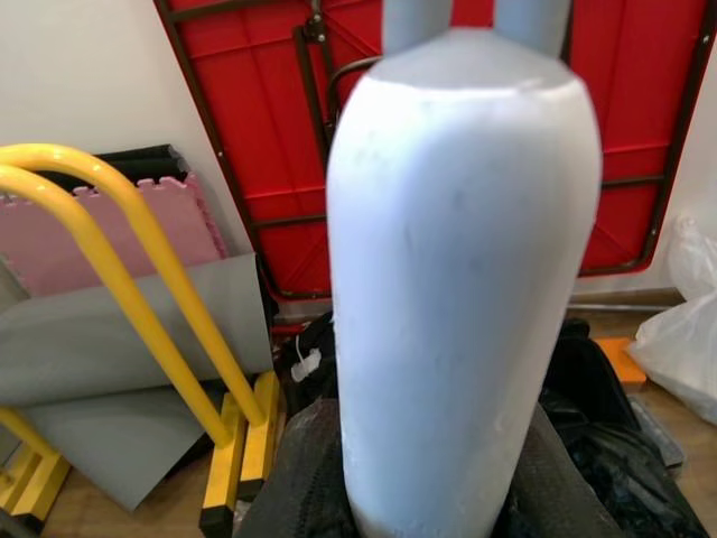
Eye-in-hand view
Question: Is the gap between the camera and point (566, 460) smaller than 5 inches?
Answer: Yes.

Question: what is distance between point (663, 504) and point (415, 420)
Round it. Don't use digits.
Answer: Twenty-seven inches.

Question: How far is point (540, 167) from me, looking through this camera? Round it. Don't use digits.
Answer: Two inches.

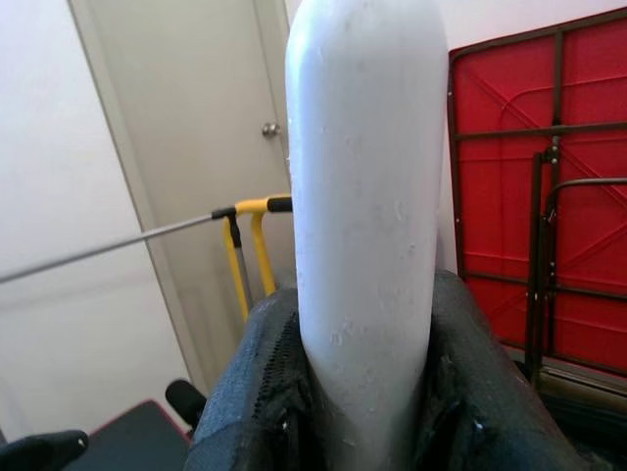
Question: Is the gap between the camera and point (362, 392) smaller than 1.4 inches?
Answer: No.

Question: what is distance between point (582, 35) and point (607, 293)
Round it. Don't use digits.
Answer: Twenty-three inches.

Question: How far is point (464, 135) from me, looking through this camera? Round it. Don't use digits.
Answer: Forty-one inches.

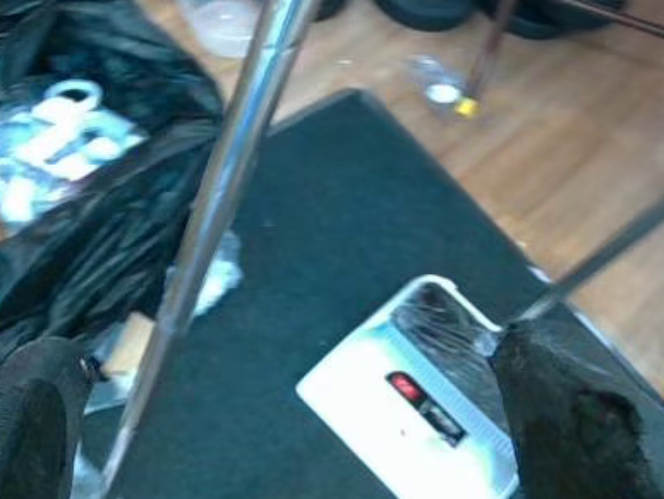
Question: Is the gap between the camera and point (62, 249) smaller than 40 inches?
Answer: Yes.

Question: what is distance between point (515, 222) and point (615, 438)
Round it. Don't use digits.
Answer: Forty-one inches.

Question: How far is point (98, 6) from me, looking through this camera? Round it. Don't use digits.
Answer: Twenty-nine inches.

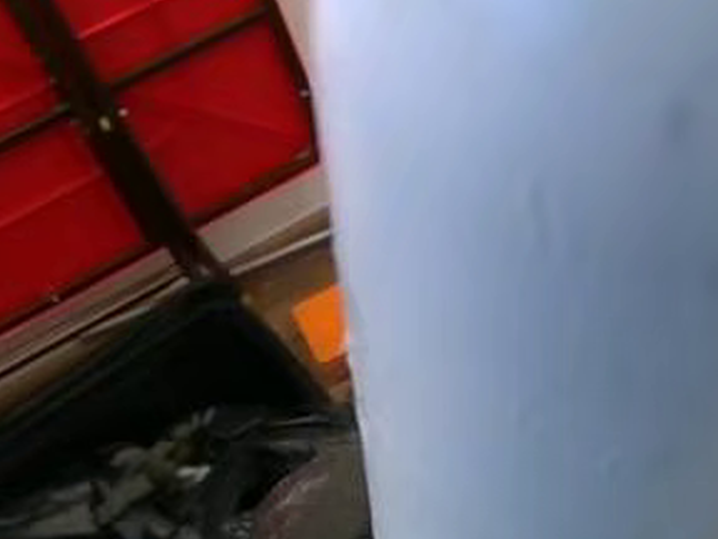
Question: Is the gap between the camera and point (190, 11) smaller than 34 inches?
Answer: No.

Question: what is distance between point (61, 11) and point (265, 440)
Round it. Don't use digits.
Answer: Eighteen inches.

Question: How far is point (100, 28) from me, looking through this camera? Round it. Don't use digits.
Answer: Forty-two inches.

